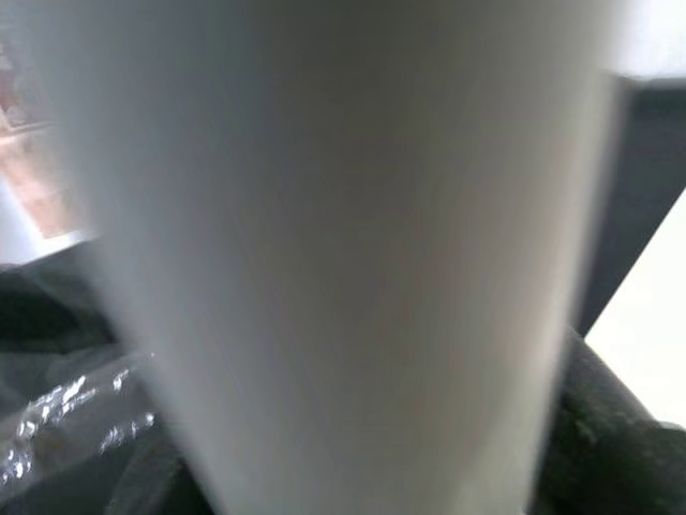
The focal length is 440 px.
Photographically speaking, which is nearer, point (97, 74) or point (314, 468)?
point (97, 74)

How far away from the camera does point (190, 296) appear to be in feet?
0.18

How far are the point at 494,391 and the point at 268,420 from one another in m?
0.03

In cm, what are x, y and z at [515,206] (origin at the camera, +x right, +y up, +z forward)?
(2.0, 0.6, 5.1)

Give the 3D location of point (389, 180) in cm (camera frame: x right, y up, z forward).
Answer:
(0.5, 0.8, 4.8)

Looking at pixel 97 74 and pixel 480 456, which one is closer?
pixel 97 74

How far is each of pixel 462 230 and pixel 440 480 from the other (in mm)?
40

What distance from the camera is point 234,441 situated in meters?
0.07

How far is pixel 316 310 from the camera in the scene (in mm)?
55

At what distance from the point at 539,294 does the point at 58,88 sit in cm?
6.1

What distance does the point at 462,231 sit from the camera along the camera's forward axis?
0.05 meters

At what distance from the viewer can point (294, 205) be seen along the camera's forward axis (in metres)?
0.05

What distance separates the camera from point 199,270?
0.05m

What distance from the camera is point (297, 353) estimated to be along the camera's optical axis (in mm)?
57

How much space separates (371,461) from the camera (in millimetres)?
64

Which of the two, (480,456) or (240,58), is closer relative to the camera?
(240,58)

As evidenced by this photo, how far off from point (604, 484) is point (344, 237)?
5.0cm

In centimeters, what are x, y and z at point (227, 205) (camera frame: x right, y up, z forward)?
(-1.4, 0.6, 5.1)

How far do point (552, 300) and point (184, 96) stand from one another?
0.174ft

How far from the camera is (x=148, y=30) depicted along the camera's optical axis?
44mm
